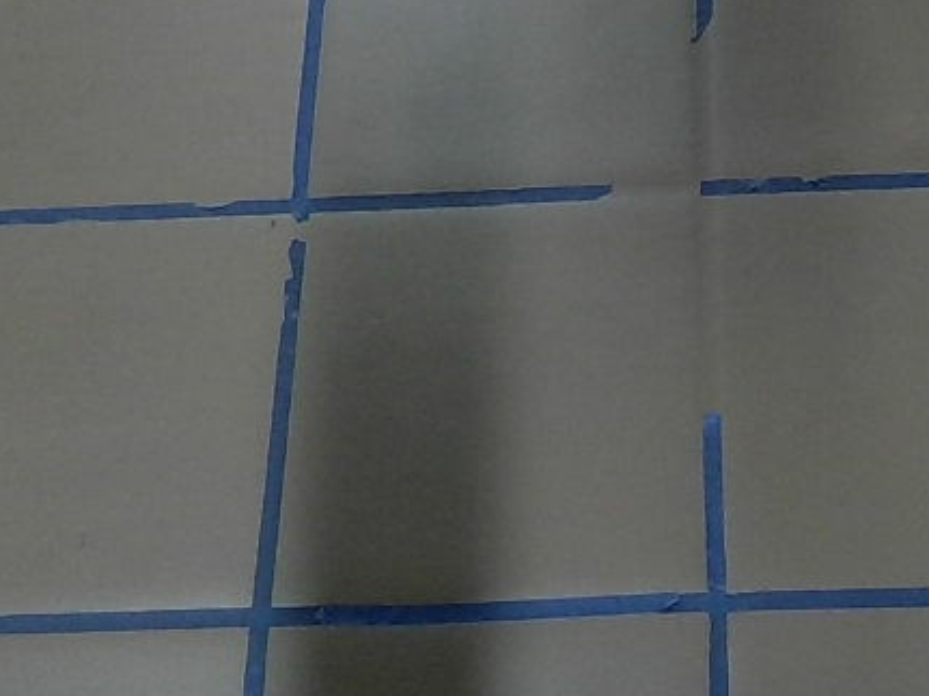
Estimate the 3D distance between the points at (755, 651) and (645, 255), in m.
0.230
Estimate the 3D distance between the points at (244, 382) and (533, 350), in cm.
16.4
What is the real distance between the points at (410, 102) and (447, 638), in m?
0.322
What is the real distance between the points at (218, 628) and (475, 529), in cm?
14.4
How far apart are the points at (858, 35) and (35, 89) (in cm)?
51.3
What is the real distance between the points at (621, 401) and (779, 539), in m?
0.115
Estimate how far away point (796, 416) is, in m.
0.827
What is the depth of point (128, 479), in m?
0.832
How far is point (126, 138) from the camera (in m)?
0.923
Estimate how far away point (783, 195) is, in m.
0.877
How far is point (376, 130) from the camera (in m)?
0.909
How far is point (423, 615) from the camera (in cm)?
79.1
